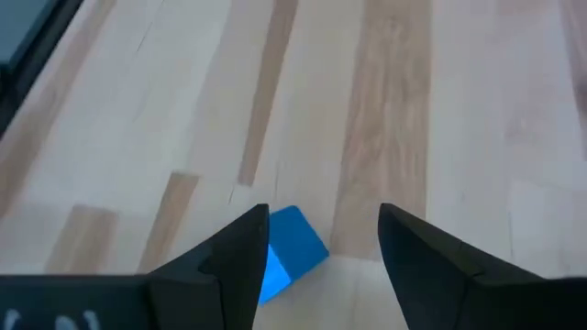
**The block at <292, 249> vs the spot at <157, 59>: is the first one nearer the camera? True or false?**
true

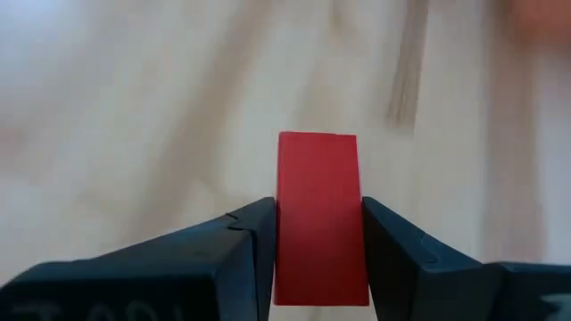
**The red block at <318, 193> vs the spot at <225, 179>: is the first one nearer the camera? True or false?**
true

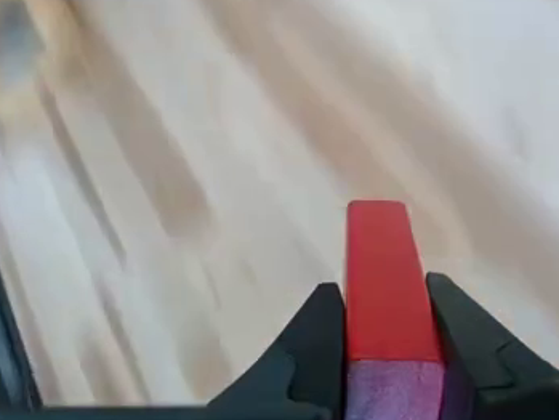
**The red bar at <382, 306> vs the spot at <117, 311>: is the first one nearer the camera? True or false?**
true

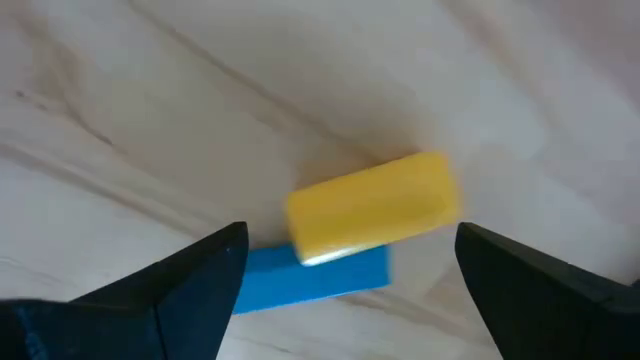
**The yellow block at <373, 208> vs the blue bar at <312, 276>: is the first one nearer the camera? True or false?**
true

